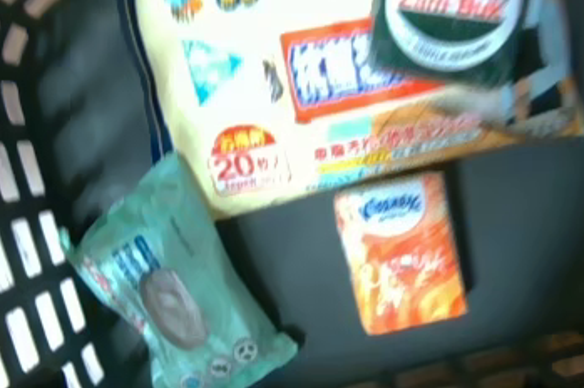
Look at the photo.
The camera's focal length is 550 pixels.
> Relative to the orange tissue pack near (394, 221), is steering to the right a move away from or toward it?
toward
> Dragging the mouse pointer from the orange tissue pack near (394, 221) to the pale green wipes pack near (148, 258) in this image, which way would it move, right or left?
left
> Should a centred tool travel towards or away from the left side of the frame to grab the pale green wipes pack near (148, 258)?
towards
